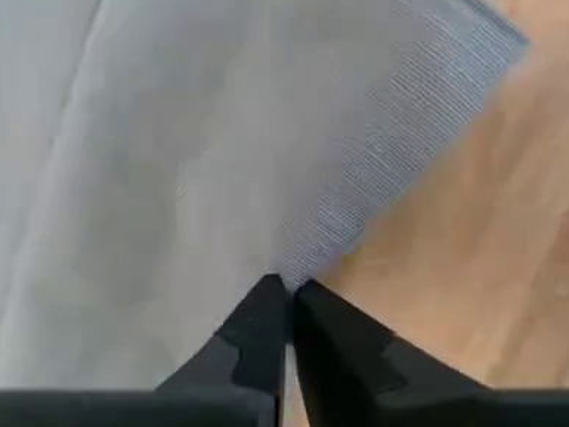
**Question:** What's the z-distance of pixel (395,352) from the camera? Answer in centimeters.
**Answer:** 7.0

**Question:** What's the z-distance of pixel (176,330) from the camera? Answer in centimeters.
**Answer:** 15.4

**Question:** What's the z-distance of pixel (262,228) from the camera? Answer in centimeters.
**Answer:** 14.0

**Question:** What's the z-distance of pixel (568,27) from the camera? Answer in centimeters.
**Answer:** 11.7

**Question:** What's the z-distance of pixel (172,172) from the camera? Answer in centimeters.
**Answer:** 14.7

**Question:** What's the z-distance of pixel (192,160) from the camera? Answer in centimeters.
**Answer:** 14.4

